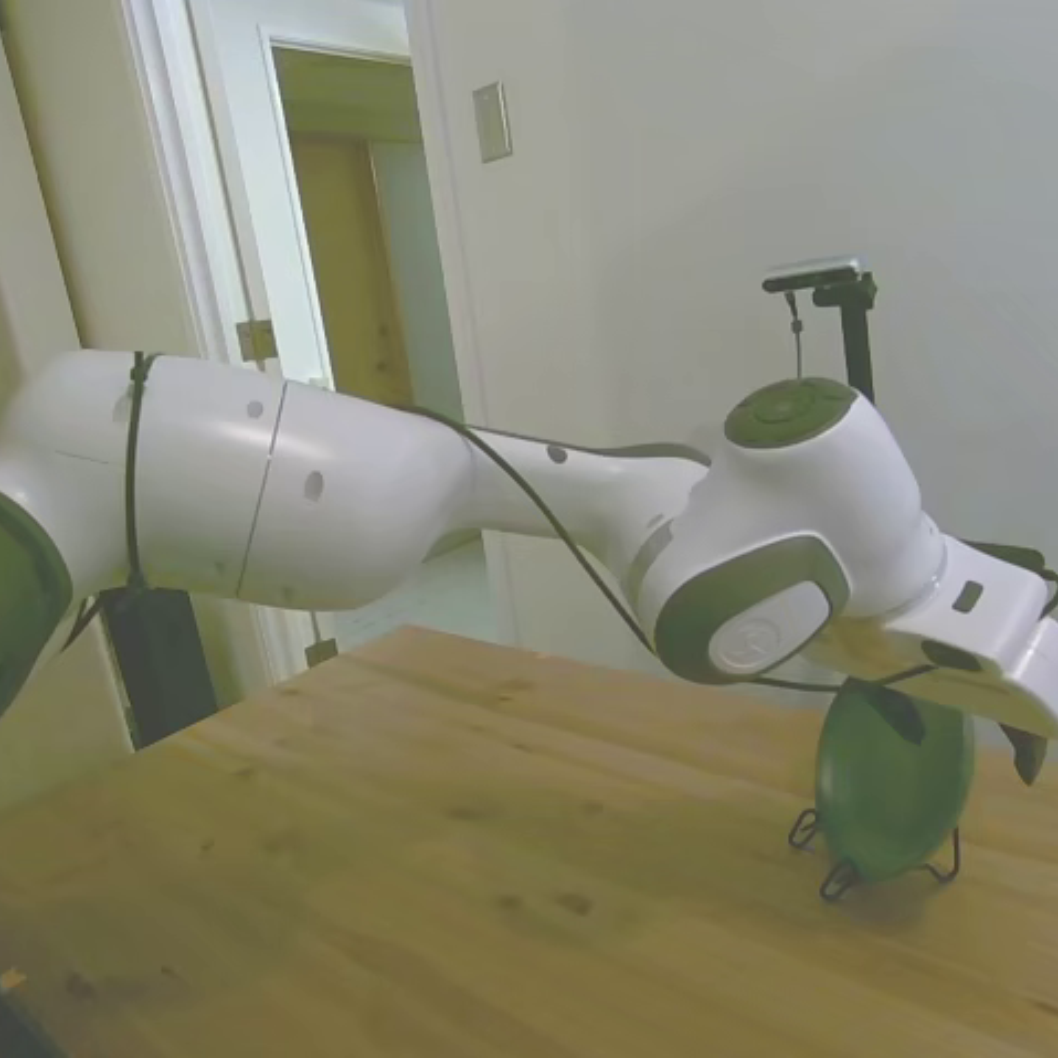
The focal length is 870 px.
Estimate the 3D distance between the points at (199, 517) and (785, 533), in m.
0.287
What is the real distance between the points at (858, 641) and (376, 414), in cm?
31.4
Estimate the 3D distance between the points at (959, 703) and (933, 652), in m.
0.085
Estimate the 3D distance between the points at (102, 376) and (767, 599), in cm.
33.0
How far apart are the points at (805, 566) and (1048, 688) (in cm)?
16.1
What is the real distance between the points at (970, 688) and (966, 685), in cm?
0.3
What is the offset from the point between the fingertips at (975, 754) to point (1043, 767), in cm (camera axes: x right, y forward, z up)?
2.5, -4.2, 0.2
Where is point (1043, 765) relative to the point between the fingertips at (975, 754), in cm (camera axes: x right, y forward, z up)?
2.4, -4.4, 0.4
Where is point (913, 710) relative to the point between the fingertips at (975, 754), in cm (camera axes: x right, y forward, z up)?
-3.7, 1.9, 2.8
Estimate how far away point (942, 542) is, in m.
0.501
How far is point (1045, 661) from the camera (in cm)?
48.0
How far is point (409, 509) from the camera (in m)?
0.404
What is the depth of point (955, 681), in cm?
53.4
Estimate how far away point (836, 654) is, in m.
0.615
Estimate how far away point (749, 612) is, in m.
0.455
